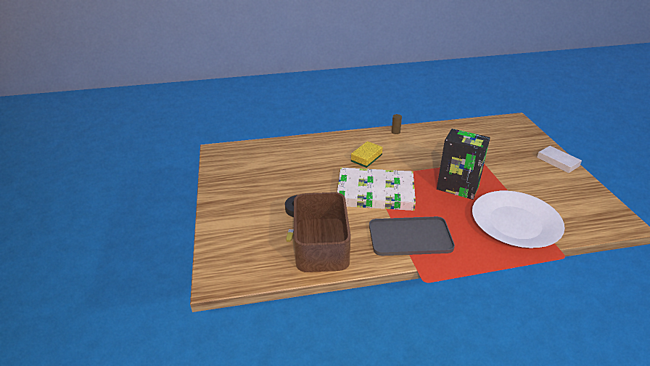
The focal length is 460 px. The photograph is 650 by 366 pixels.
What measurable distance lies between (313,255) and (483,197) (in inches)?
19.30

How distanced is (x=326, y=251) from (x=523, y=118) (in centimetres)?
95.4

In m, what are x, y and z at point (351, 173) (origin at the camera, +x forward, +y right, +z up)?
(1.269, 0.072, 0.027)

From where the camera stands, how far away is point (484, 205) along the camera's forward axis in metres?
1.18

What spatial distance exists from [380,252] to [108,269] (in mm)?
1459

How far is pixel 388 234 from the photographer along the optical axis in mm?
1104

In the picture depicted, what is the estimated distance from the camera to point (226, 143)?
4.767 feet

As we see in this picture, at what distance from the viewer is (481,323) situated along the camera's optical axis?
1.77 m

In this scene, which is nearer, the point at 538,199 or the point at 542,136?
the point at 538,199

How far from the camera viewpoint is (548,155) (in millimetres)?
1342

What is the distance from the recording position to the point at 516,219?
1.14 meters

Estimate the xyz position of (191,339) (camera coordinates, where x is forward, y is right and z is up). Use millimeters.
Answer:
(1729, -496, -582)

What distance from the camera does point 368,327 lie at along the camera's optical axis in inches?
69.54

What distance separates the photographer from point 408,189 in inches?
47.49

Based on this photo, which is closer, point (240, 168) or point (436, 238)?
point (436, 238)

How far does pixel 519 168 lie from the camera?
52.35 inches

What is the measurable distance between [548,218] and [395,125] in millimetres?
537

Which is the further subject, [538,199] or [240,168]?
[240,168]

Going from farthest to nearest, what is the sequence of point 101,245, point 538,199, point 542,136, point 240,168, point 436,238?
point 101,245 → point 542,136 → point 240,168 → point 538,199 → point 436,238

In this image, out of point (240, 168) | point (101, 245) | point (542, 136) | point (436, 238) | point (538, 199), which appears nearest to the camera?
point (436, 238)

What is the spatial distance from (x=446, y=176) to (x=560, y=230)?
29.5 centimetres

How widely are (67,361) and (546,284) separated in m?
1.87

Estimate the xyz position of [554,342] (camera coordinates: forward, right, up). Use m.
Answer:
(1.705, 0.843, -0.585)
